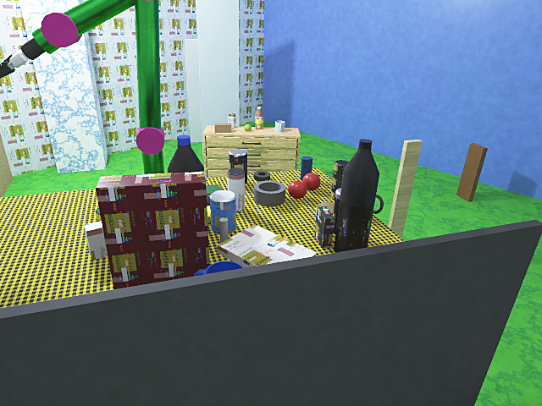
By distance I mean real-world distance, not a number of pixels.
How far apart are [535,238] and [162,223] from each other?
72.0 centimetres

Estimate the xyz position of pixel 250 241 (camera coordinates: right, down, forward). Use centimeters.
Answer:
(-5.5, 10.3, 105.2)

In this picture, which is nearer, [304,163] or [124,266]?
[124,266]

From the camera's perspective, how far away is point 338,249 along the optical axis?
1046mm

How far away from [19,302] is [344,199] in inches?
30.38

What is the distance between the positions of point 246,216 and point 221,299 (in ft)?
2.191

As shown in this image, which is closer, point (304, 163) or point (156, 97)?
point (156, 97)

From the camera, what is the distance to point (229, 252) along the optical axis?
100.9 cm

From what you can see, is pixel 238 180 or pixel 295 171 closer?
pixel 238 180

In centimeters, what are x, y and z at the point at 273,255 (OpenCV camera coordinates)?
(0.8, 13.2, 99.8)

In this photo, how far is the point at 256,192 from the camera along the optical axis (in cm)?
130.2

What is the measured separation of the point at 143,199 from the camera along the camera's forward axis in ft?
2.478

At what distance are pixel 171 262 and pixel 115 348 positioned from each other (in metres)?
0.295

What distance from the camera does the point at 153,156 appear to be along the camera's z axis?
1.270 meters

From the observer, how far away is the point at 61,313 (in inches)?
19.53

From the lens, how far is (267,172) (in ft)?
4.959

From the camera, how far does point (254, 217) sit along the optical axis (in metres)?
1.225
